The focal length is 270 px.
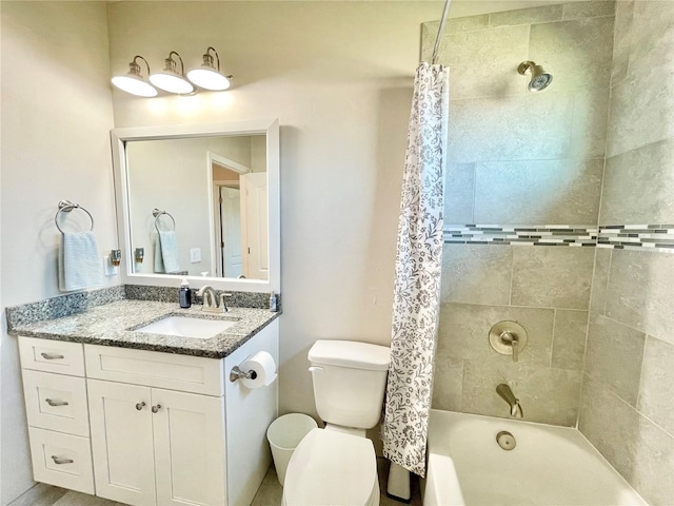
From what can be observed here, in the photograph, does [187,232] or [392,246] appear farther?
[187,232]

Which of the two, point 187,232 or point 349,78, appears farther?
point 187,232

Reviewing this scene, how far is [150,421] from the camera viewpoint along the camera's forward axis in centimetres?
117

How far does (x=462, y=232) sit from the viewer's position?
1.39 metres

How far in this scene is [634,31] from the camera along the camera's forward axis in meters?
1.10

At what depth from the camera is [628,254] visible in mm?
1104

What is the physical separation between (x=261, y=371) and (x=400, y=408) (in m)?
0.68

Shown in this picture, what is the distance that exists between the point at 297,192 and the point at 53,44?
1416 millimetres

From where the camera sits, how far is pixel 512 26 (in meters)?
1.29

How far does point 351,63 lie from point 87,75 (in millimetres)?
1491

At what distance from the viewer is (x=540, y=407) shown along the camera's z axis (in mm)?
1382

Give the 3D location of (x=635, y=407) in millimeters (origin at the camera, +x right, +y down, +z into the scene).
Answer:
(1140, 589, 1045)

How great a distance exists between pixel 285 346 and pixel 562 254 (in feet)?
5.00

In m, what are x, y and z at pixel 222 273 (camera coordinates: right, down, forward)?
(-0.70, 0.13, 1.68)

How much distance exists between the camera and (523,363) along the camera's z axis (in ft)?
4.53

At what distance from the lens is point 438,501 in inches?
38.3

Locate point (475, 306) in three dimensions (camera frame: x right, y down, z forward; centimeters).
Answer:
(71, 27, 141)

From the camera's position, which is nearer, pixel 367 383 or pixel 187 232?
pixel 367 383

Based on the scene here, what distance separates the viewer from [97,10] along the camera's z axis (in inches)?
62.2

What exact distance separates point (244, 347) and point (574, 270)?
5.22 feet

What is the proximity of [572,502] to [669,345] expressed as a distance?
31.9 inches
